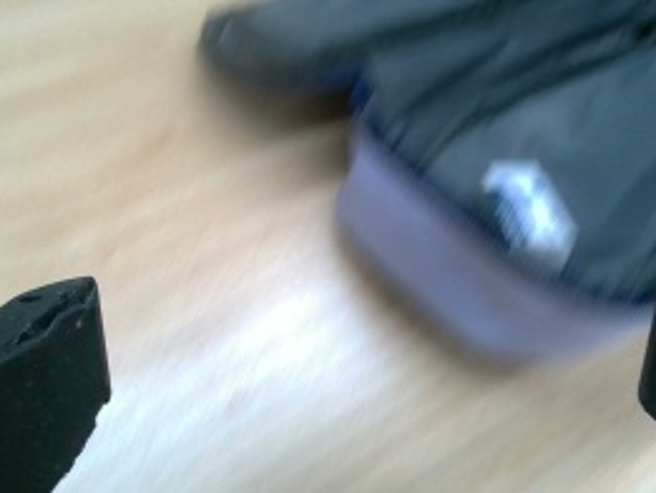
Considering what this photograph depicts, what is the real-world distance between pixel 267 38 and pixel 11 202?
0.361ft

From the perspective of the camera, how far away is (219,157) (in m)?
0.21

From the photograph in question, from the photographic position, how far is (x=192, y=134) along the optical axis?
0.717ft

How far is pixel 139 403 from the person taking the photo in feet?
0.50

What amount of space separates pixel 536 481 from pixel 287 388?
0.07m

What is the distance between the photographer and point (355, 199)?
172mm

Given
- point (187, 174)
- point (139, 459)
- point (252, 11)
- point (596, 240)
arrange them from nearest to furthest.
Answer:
point (139, 459) < point (596, 240) < point (187, 174) < point (252, 11)

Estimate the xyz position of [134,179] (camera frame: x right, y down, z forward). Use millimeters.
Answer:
(-72, -25, 202)

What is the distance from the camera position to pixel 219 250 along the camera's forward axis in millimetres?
185

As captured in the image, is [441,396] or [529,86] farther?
[529,86]

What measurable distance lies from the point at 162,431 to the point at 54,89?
0.523 feet

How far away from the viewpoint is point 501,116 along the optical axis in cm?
22.5

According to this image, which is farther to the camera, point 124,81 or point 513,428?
point 124,81

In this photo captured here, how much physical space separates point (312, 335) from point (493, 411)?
58 mm

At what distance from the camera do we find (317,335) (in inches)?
6.64

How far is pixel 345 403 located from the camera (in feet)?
0.51

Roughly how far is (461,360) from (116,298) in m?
0.11

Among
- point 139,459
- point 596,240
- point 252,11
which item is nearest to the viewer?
point 139,459

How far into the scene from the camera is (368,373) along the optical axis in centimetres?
16.3

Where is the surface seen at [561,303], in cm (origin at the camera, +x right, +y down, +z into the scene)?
(5.5, 1.3, 13.0)

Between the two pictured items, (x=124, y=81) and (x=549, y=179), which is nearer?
(x=549, y=179)

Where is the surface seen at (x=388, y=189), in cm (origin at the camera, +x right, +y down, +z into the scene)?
(1.7, -1.6, 15.9)

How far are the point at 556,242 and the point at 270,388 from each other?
10.3cm
